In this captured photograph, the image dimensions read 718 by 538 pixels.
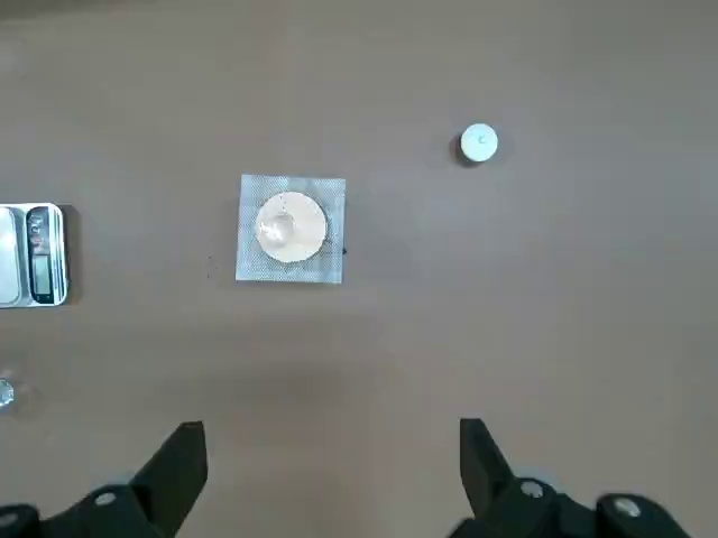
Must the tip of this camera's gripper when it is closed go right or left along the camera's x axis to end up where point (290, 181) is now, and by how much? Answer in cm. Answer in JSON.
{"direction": "left", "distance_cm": 7.6}

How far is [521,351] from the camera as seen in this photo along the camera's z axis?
0.654 metres

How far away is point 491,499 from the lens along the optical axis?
108 millimetres

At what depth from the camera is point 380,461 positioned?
659 millimetres

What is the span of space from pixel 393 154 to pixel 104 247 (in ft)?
1.480

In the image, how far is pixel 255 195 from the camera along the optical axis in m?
0.518

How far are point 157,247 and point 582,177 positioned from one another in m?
0.643

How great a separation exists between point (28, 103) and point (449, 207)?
639 mm

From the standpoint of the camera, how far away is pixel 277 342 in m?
0.651

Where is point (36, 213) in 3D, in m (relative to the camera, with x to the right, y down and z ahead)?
(-0.468, -0.083, 0.622)

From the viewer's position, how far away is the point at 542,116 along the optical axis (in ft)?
2.103

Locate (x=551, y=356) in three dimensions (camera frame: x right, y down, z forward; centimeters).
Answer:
(28.9, 13.0, 65.4)

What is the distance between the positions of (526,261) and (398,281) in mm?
194

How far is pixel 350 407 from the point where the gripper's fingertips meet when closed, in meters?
0.523

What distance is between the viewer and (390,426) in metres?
0.657

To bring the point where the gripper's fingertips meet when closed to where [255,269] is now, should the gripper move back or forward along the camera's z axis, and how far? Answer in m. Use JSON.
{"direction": "forward", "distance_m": 0.366}

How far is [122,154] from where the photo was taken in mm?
639

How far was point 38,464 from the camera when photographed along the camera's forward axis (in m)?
0.654

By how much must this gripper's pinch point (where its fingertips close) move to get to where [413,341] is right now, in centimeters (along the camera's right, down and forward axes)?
(8.8, 5.1, 49.7)

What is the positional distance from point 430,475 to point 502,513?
0.632 meters

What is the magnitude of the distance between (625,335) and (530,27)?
483mm

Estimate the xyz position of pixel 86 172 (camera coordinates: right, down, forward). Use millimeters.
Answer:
(-406, -147, 640)
